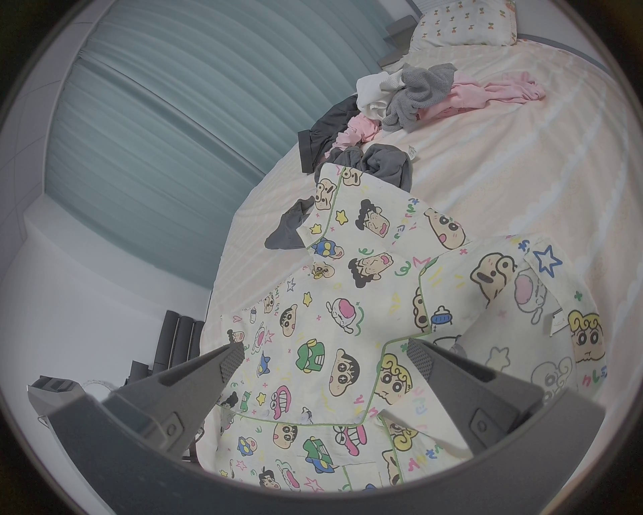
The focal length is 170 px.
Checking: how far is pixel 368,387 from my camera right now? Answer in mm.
145 millimeters, roughly.
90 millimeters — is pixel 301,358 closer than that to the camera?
no
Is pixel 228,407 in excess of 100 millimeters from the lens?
yes
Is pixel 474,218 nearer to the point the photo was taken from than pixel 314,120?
yes
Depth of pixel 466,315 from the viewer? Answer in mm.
Pixel 466,315 sits about 115 millimeters away.
